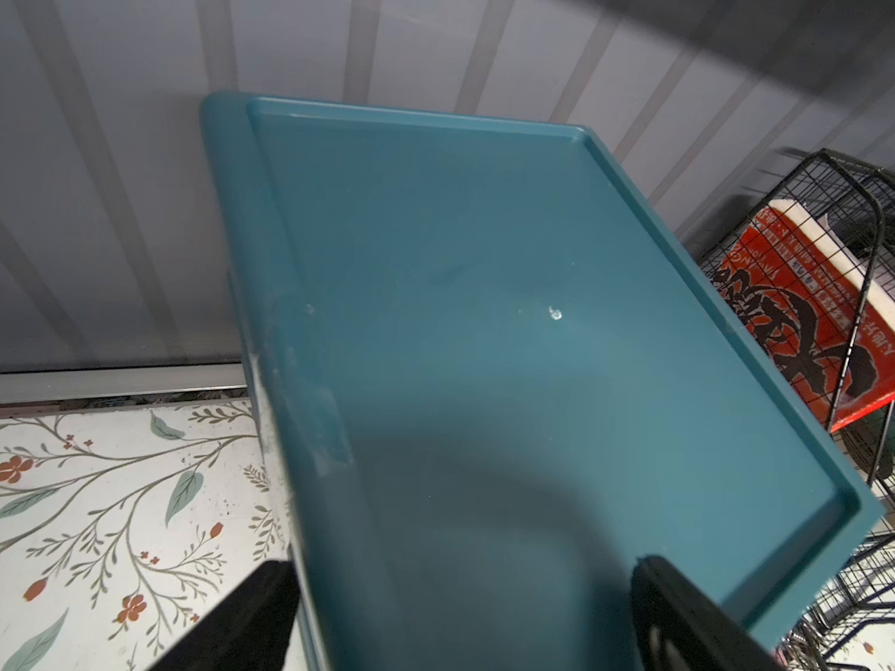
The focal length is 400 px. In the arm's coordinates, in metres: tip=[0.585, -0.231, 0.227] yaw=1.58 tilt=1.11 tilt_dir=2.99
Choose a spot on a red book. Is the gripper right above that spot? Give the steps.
Red book: at (789, 276)
Going straight down, the gripper lands at: (456, 576)
Offset right in the picture ≈ 0.265 m
Offset up in the picture ≈ 0.199 m
Picture right, in the arm's axes = (cos(yaw), sin(yaw)) = (cos(1.58), sin(1.58)) = (-0.009, 1.000)
Picture up, in the arm's axes = (-sin(yaw), cos(yaw)) = (-1.000, -0.009)
Move = offset right · picture right + offset up · picture up = 0.265 · (-0.009, 1.000) + 0.199 · (-1.000, -0.009) = (-0.201, 0.263) m
Target = tip + move = (0.585, -0.231) + (-0.201, 0.263) = (0.384, 0.032) m
Distance to move = √((-0.201)² + 0.263²) = 0.331 m
Lined up (within 0.02 m)? 0.331 ≥ 0.02, so no
